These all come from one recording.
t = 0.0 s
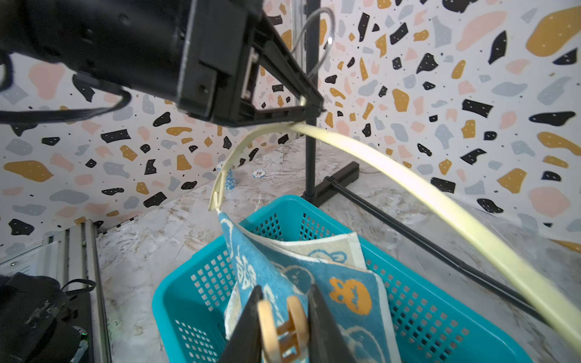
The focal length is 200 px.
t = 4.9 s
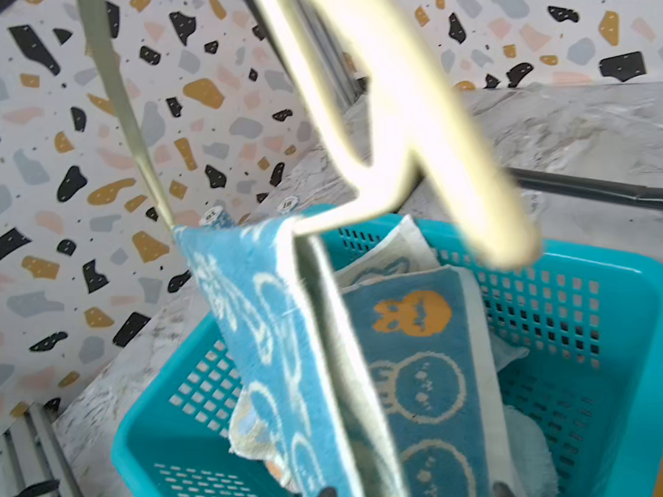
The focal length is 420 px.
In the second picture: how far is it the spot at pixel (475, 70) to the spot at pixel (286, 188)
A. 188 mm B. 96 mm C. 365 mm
C
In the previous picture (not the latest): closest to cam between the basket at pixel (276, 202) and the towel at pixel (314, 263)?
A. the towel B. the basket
A
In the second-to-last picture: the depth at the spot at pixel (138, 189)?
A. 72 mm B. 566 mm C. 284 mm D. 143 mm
B
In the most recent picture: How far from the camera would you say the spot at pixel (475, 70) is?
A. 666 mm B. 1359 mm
A
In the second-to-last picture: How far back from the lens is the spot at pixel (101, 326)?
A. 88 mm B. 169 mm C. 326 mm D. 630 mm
C
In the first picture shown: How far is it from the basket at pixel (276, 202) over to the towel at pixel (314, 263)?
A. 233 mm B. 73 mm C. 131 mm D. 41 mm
C
